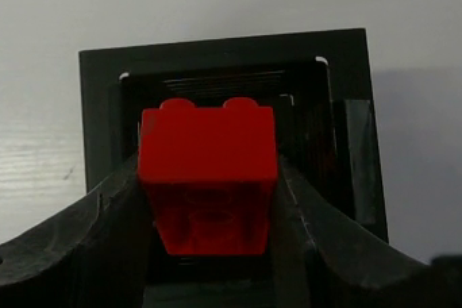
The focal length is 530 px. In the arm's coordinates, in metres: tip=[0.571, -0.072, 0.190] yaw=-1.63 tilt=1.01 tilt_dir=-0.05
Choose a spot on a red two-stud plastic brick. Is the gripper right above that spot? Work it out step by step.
Red two-stud plastic brick: pixel (208, 158)
Where the gripper would land: (210, 165)
Offset right in the image ≈ 0.001 m
Offset up in the image ≈ 0.001 m
Image right, in the arm's axes = (cos(yaw), sin(yaw)) = (cos(-1.63), sin(-1.63)) = (-0.059, -0.998)
Image up, in the arm's axes = (-sin(yaw), cos(yaw)) = (0.998, -0.059)
Move = offset right * image right + offset up * image up = 0.001 * (-0.059, -0.998) + 0.001 * (0.998, -0.059) = (0.001, -0.001) m
New position = tip + move = (0.571, -0.072) + (0.001, -0.001) = (0.572, -0.073) m
Length of the move = sqrt(0.001^2 + (-0.001)^2) = 0.001 m
Lined up (within 0.02 m)? 0.001 < 0.02, so yes
